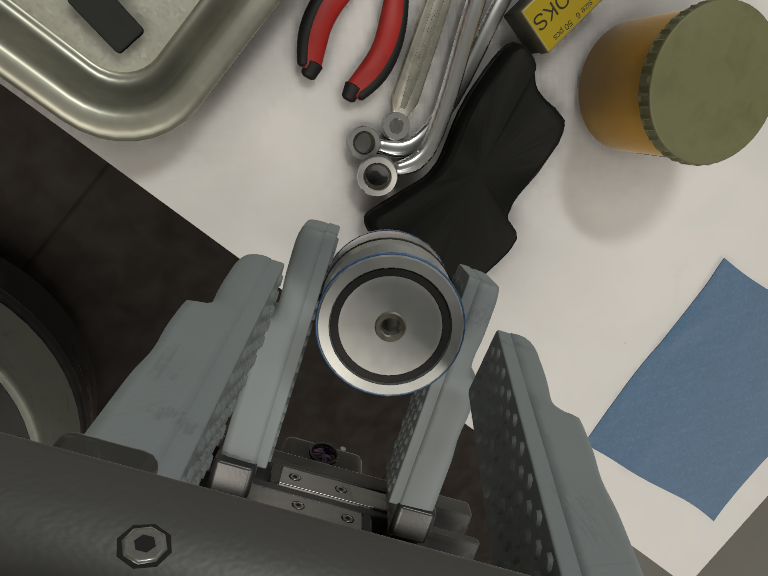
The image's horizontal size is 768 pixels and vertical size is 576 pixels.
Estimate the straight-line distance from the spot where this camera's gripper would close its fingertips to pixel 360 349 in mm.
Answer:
8

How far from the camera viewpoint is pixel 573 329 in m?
0.418

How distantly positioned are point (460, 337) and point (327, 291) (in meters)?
0.036

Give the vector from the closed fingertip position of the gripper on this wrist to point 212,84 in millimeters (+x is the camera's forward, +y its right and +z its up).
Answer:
(133, -79, 105)

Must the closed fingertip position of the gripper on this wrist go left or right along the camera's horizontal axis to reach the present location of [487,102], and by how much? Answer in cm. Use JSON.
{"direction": "right", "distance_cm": 5.7}

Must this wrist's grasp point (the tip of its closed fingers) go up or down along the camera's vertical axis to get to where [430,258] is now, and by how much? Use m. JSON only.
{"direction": "up", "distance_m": 0.019}

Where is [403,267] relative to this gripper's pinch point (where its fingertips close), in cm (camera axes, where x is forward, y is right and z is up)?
(-0.3, 0.6, 1.5)

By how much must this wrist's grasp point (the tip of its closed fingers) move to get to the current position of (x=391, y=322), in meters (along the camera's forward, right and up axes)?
(0.013, 0.003, 0.001)

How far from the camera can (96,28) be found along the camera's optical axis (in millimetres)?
281

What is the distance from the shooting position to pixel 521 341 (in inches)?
5.77

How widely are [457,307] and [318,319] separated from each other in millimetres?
35

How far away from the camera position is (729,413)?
48.4cm

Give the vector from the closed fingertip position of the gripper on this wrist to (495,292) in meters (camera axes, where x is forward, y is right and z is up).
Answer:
(0.022, 0.033, 0.009)

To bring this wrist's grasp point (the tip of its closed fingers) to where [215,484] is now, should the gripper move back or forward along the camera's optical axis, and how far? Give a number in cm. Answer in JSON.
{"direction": "forward", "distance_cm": 2.8}

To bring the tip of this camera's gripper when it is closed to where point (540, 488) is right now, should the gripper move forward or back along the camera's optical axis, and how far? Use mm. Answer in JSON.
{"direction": "back", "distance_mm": 51}

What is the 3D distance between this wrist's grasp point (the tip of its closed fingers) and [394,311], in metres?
0.006

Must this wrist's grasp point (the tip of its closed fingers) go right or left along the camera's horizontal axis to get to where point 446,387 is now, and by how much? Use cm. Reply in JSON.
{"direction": "right", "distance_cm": 1.9}

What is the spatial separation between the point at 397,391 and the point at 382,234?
0.151ft

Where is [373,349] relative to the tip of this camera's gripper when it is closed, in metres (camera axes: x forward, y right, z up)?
(0.004, -0.002, -0.005)

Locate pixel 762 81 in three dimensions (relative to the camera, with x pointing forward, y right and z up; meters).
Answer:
(0.321, 0.199, 0.108)
